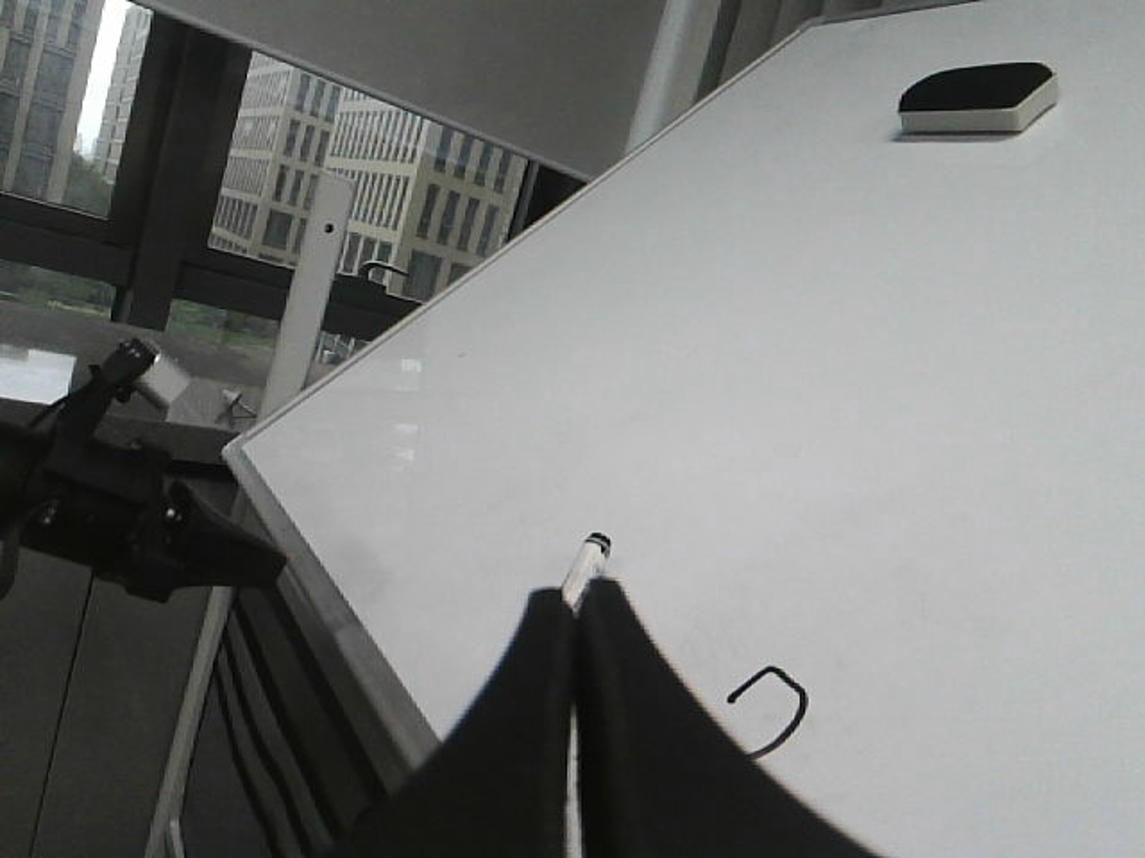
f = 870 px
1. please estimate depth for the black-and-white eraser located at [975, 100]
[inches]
26.2 in
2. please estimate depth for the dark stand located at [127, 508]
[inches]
17.1 in
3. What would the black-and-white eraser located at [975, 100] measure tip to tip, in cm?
11.7 cm
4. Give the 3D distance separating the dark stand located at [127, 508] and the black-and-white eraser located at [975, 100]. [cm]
63.6 cm
